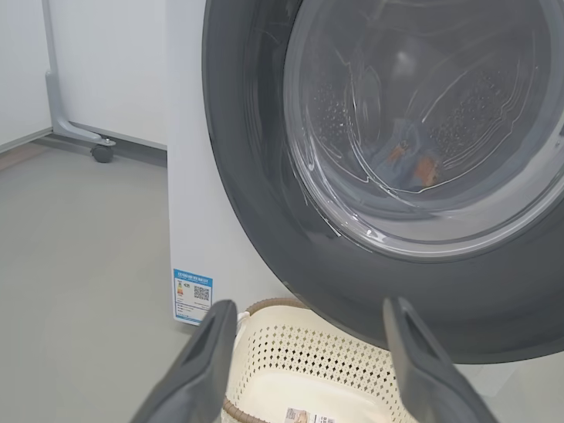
> How wide is the blue sticker near (191,285) from the gripper's point of view (inches)? Leave out the unit.
2.5
> Estimate how far from the lens the cream perforated basket near (305,368) is. (in inches) Leave out the unit.
23.0
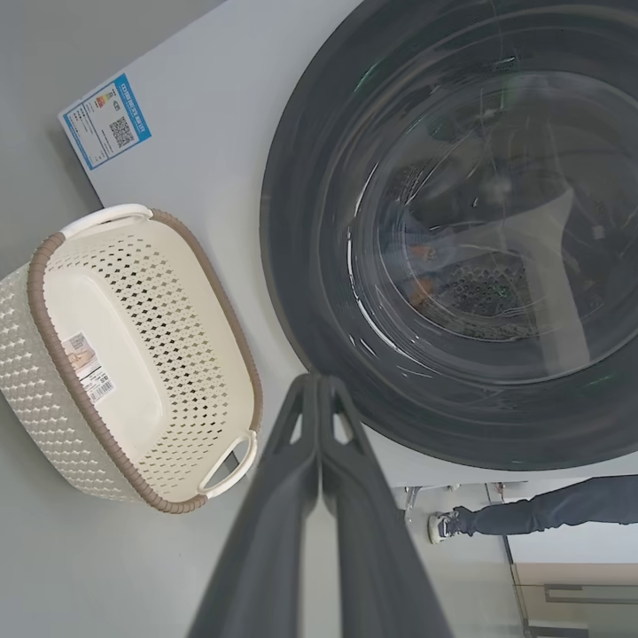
> How wide is the cream perforated plastic basket near (106,324) from the gripper's point of view (inches)? Leave out the unit.
9.0
> Estimate how far from the lens the washing machine near (519,198) is. (in inches) Leave out the unit.
14.8
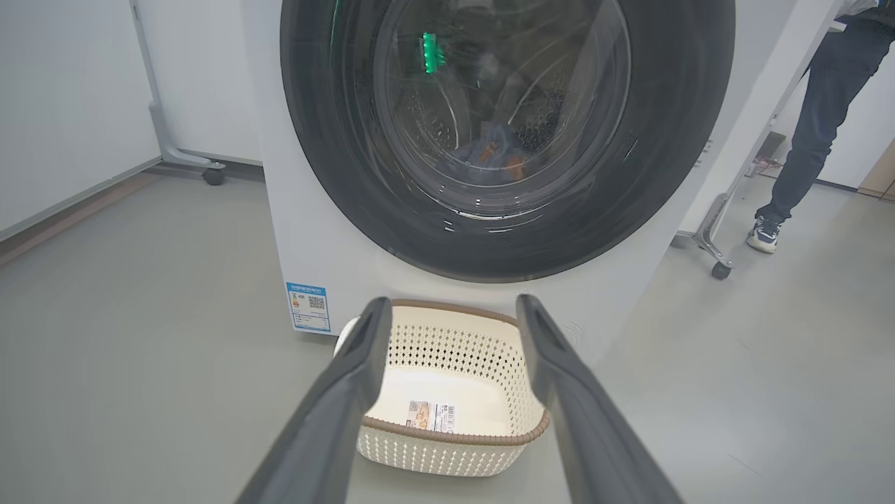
> Estimate how far from the lens the cream perforated plastic basket near (455,366) is. (in inches) Leave out the unit.
22.4
